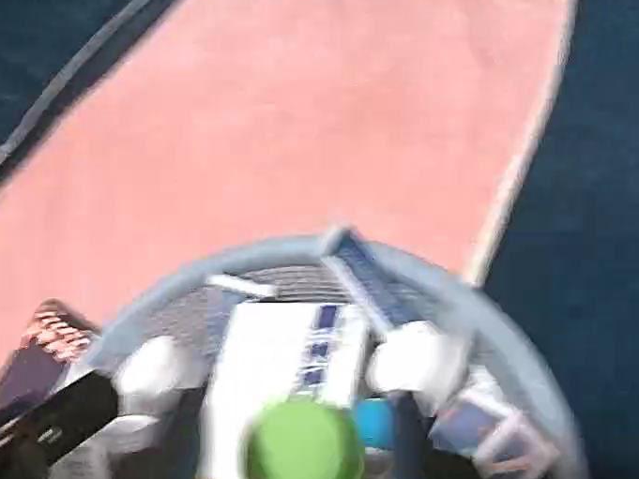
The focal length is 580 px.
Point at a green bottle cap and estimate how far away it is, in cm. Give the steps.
Location: (303, 456)
Edges: (244, 458), (364, 458)
Apparent size = 364 - 244 = 120 px
Real size ~ 2.5 cm
Distance from the camera = focal length * real size / apparent size = 580 * 2.5 / 120 = 12.1 cm
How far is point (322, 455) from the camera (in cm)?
11.1
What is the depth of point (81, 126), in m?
0.54
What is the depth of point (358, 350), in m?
0.22
